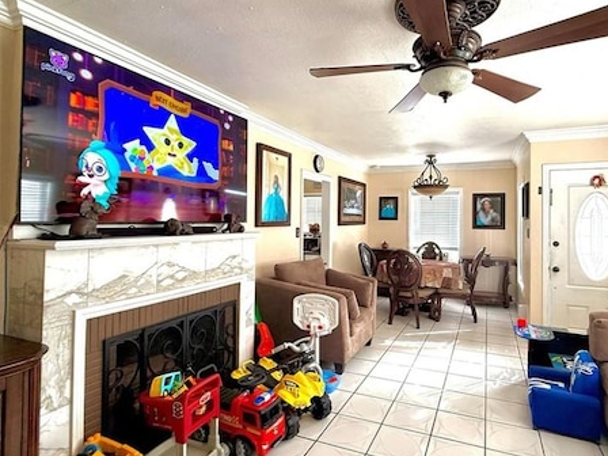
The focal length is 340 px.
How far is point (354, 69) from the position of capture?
157 centimetres

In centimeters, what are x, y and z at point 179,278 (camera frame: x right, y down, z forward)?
(-76, 32, 235)

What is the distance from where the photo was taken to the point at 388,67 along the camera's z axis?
5.11ft

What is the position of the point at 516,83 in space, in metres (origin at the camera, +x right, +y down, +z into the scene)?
(1.07, -0.72, 1.55)

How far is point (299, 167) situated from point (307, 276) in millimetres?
1380

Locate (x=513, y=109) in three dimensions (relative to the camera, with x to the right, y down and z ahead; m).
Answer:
(1.91, -1.08, 2.81)

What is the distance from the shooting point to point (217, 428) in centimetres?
209

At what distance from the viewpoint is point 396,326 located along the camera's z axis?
4365 millimetres

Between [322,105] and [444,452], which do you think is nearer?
[444,452]

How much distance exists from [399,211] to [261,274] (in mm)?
3457

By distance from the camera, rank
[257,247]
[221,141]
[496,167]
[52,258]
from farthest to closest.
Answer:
[496,167], [257,247], [221,141], [52,258]

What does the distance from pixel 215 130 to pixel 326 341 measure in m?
2.04

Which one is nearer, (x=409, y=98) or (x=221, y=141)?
(x=409, y=98)

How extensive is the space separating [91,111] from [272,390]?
6.36 ft

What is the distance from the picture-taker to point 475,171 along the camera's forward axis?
5.60 metres

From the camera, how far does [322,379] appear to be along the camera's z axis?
8.31ft

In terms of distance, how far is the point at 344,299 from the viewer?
10.1 feet

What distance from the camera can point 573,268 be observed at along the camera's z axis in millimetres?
3431

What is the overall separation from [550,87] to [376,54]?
57.9 inches

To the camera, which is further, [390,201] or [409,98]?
[390,201]

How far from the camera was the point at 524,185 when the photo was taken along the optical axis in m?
4.18

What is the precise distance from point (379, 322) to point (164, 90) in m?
3.62

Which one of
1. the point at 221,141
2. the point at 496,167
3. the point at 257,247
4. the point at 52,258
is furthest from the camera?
the point at 496,167
